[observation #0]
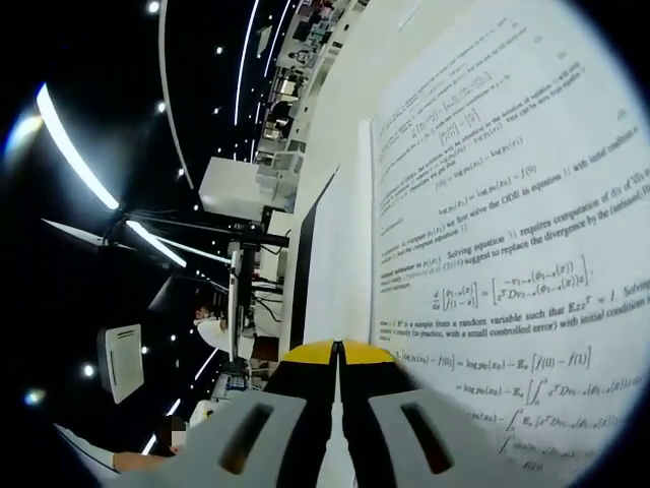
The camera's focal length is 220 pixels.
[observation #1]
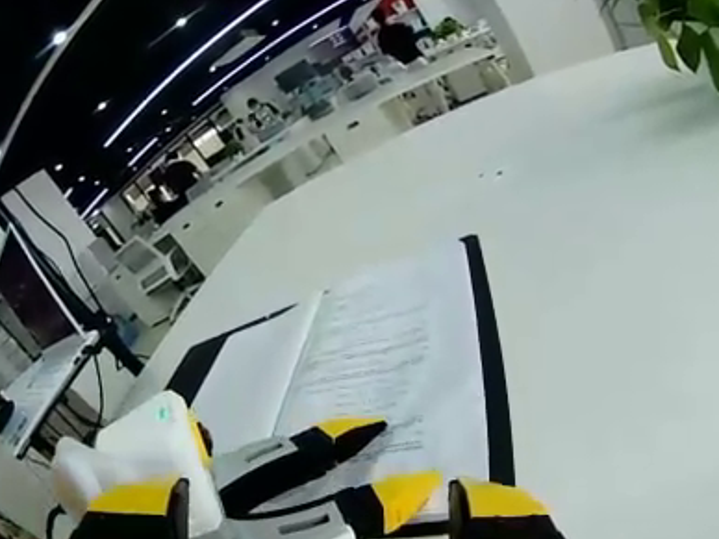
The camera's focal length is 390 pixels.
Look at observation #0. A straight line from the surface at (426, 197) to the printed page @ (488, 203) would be 3.3 centimeters long.
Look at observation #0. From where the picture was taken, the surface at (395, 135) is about 11.9 centimeters away.
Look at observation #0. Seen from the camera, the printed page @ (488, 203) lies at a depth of 5.7 centimeters.
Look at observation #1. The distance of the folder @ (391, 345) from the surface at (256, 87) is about 627.5 centimeters.
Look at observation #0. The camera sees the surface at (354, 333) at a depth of 13.2 centimeters.
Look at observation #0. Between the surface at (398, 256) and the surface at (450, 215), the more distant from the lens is the surface at (398, 256).
